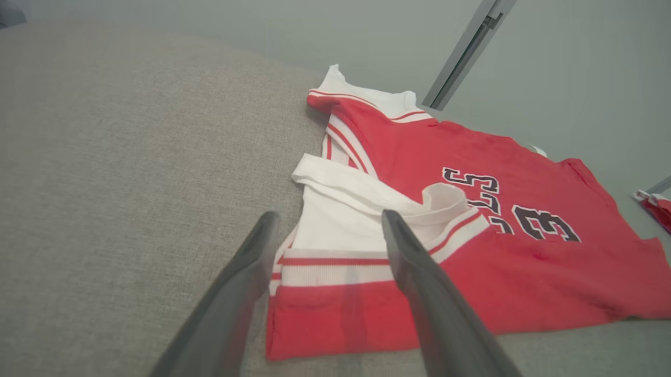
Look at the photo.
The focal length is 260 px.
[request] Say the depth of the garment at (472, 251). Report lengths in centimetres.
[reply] Approx. 17.5 centimetres.
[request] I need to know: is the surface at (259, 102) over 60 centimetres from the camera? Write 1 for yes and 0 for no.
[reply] 0
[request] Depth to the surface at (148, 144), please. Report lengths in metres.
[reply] Approx. 0.176 metres.
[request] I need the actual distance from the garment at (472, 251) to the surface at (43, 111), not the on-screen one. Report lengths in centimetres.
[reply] Approx. 31.3 centimetres.
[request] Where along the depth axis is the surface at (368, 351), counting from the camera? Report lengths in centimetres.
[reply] Approx. 13.0 centimetres.
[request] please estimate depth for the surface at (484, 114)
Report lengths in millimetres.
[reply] Approx. 726 millimetres.
